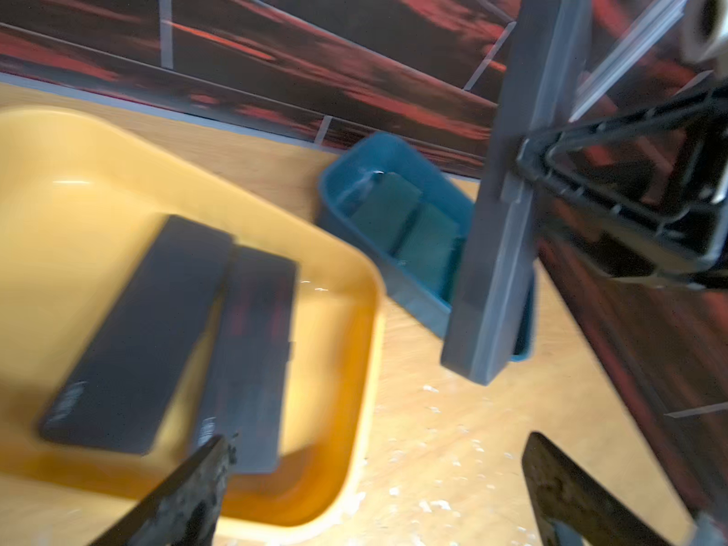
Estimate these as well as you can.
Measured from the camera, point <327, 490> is 24.2 cm away.
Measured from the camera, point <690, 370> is 52.0 cm away.
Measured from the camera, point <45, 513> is 20.1 cm away.
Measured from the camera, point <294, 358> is 32.2 cm away.
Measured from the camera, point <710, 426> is 50.0 cm away.
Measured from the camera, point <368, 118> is 52.7 cm away.
